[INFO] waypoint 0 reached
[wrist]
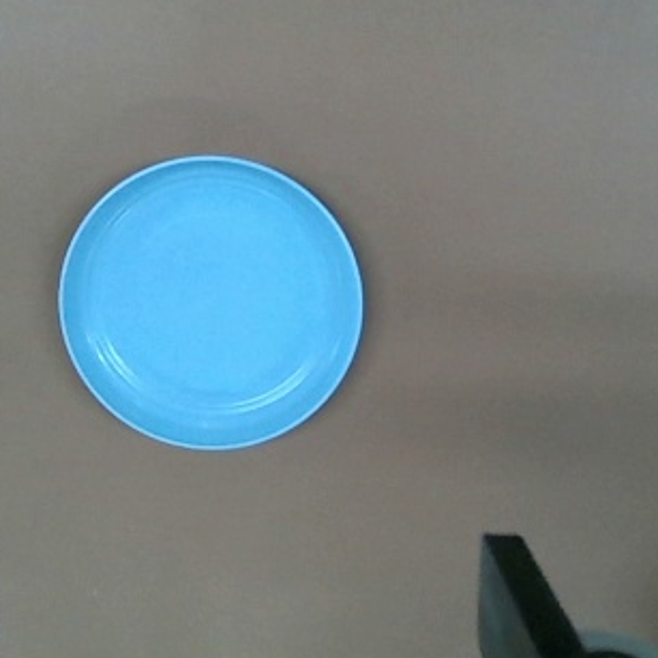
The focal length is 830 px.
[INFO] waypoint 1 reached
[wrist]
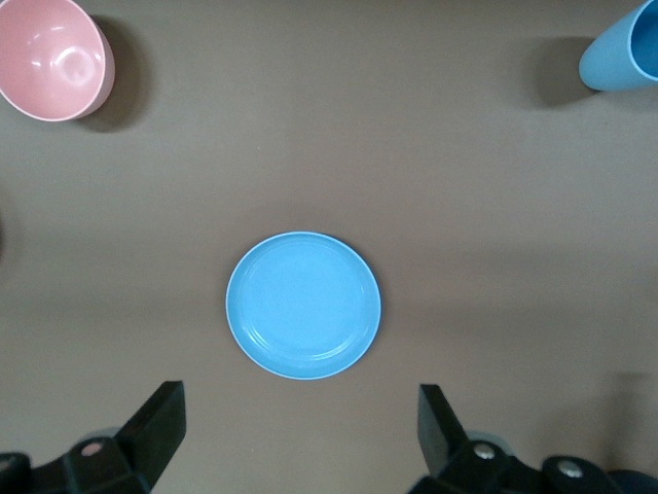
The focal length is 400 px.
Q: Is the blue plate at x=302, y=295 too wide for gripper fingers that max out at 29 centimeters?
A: No
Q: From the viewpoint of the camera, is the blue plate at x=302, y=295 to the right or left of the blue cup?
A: Left
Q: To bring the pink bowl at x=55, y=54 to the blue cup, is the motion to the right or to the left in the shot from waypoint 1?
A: Right
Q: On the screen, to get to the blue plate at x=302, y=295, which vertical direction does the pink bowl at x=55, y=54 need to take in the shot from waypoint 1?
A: Down
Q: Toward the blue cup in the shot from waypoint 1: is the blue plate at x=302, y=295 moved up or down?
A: Up
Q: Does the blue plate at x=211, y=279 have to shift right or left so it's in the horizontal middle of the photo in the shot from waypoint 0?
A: Right
